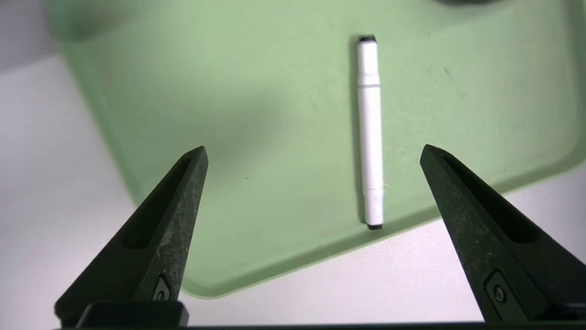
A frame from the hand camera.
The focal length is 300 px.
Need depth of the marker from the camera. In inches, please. 9.0in
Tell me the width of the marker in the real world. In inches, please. 0.7in
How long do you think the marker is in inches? 5.9in
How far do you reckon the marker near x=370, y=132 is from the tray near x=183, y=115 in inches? 5.7in
